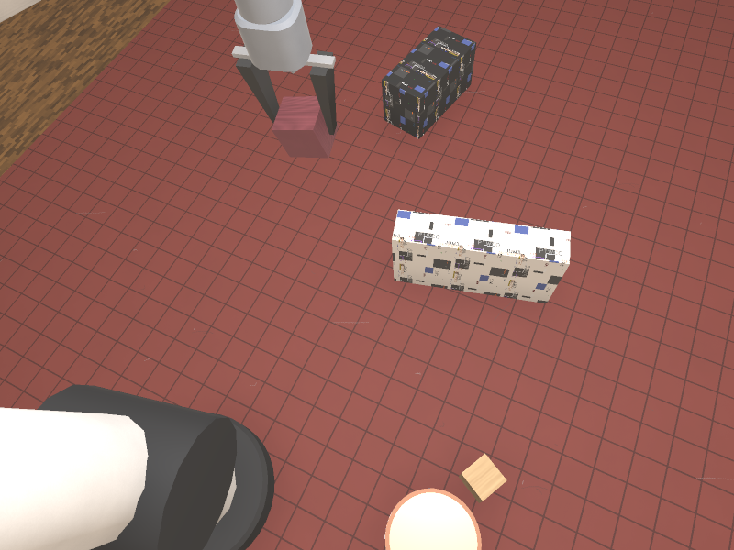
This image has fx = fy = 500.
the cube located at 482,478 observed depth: 46.9 cm
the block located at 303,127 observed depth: 57.9 cm
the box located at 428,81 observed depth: 65.0 cm
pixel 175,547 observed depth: 33.4 cm
